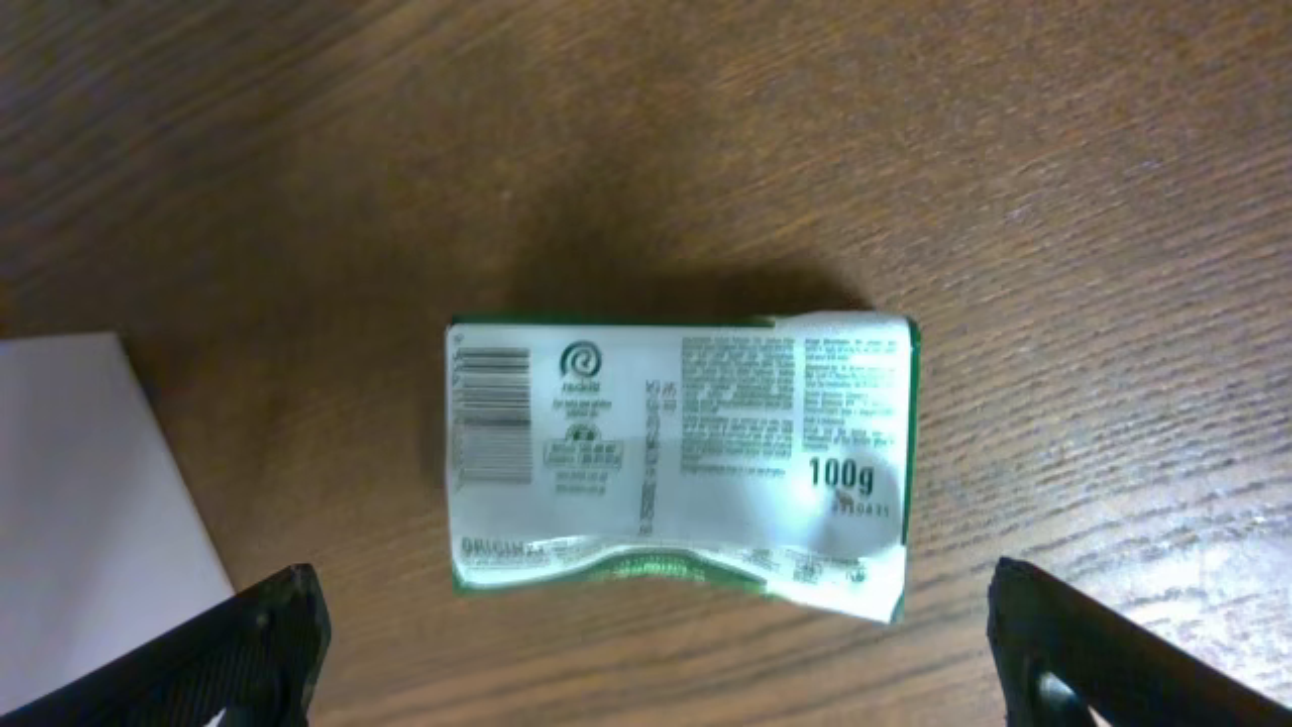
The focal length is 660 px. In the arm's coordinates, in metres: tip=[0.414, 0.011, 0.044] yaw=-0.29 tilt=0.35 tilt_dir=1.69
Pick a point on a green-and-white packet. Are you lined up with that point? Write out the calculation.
Green-and-white packet: pixel (675, 451)
Going straight down, the gripper lands at: (660, 536)
Gap right in the picture ≈ 0.002 m
Gap up in the picture ≈ 0.016 m
Picture right, in the arm's axes = (cos(yaw), sin(yaw)) = (cos(-0.29), sin(-0.29)) = (0.958, -0.286)
Picture up, in the arm's axes = (-sin(yaw), cos(yaw)) = (0.286, 0.958)
Move = gap right · picture right + gap up · picture up = 0.002 · (0.958, -0.286) + 0.016 · (0.286, 0.958) = (0.006, 0.015) m
New position = tip + move = (0.414, 0.011) + (0.006, 0.015) = (0.420, 0.026) m
Length of the move = √(0.006² + 0.015²) = 0.016 m
Lined up (within 0.02 m)? 0.016 < 0.02, so yes
